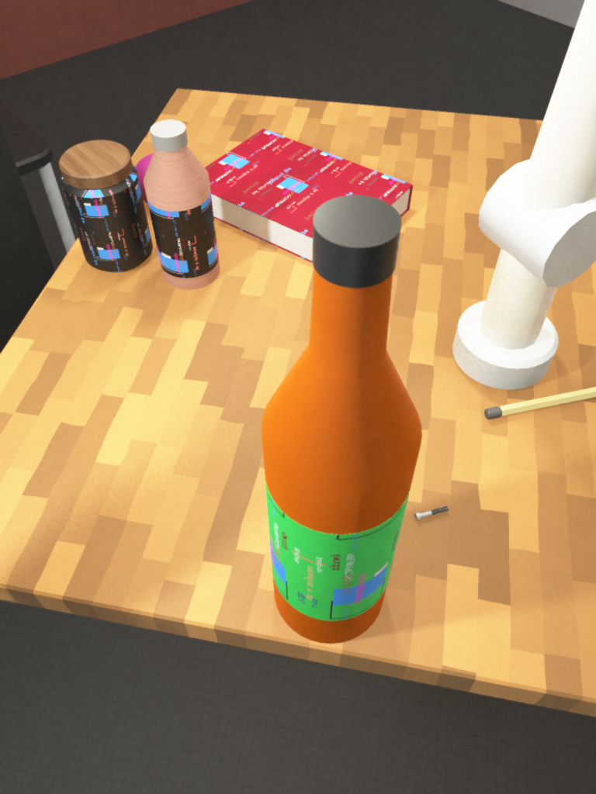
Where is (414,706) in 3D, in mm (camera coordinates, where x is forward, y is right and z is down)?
(1095, 194, 520)

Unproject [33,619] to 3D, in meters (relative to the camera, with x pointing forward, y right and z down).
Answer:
(1.194, -0.483, 0.406)

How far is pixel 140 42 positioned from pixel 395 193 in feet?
8.475

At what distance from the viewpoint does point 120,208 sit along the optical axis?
2.013ft

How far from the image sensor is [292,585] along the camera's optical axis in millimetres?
378

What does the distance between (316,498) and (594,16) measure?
316 mm

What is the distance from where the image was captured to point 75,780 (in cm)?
102.8

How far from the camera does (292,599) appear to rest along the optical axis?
15.55 inches

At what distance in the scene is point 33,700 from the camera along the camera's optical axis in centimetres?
110.4

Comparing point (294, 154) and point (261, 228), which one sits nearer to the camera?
point (261, 228)

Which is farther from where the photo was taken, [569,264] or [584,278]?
[584,278]

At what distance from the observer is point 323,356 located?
0.256 metres

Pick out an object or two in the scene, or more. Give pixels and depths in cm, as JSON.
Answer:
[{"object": "book", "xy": [290, 188], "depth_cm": 71.0}]

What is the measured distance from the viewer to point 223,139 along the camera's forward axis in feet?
2.752

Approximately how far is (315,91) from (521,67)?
85.2 cm

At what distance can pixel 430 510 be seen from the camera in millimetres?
486

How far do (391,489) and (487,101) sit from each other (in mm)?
2524

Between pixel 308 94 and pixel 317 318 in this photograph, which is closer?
pixel 317 318
